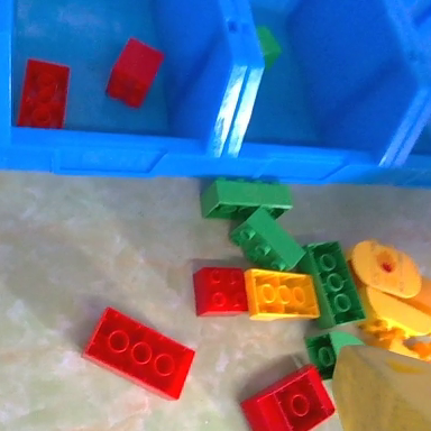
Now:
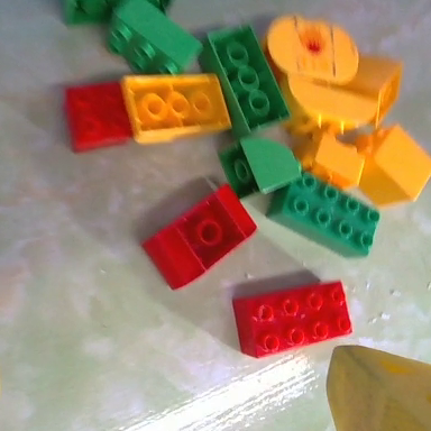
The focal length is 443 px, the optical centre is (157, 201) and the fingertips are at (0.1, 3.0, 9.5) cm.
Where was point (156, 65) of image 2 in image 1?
[271, 262]
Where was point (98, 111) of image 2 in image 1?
[225, 289]
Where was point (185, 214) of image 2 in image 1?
[281, 385]
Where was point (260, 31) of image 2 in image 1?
[346, 249]
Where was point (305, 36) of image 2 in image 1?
[381, 258]
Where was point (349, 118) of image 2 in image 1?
[413, 328]
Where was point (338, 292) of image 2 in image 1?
out of view
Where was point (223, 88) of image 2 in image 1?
[316, 287]
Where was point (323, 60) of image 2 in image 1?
[394, 278]
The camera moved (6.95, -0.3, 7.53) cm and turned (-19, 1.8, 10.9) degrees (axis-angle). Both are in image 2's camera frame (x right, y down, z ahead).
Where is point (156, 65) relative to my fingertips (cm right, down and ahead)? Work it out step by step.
In image 1: (271, 262)
Lens distortion: small
With the camera's turn undone = (271, 262) rotated by (19, -1.8, -10.9) degrees = (253, 93)
Parallax in x = 253 - 156 = 97 px
Pixels from centre = 253 - 157 = 96 px
Depth = (focal length × move right - pixels from centre × move ahead) / parallax = (443 × 6.95 - 96 × 7.53) / 97 = (3078.85 - 722.88) / 97 = 2355.97 / 97 = 24.3 cm
Right of the camera = (x - centre x) × depth / focal length = (156 - 157) × 24.3 / 443 = -0.1 cm
Down from the camera = (y - centre y) × depth / focal length = (65 - 201) × 24.3 / 443 = -7.5 cm
From the fingertips = (right, down, depth) - fingertips = (-0.1, -7.5, 24.3) - (0.1, 3.0, 9.5) = (-0.2, -10.5, 14.8) cm
If I closed now, would that point be between the fingertips? no
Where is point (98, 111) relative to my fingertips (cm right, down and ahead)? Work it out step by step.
In image 1: (225, 289)
Lens distortion: small
With the camera's turn undone = (225, 289) rotated by (19, -1.8, -10.9) degrees = (212, 128)
Parallax in x = 212 - 98 = 114 px
Pixels from centre = 212 - 157 = 55 px
Depth = (focal length × move right - pixels from centre × move ahead) / parallax = (443 × 6.95 - 55 × 7.53) / 114 = (3078.85 - 414.15) / 114 = 2664.7 / 114 = 23.4 cm
Right of the camera = (x - centre x) × depth / focal length = (98 - 157) × 23.4 / 443 = -3.1 cm
Down from the camera = (y - centre y) × depth / focal length = (111 - 201) × 23.4 / 443 = -4.8 cm
From the fingertips = (right, down, depth) - fingertips = (-3.1, -4.8, 23.4) - (0.1, 3.0, 9.5) = (-3.2, -7.8, 13.9) cm
If I closed now, would that point be between the fingertips? no
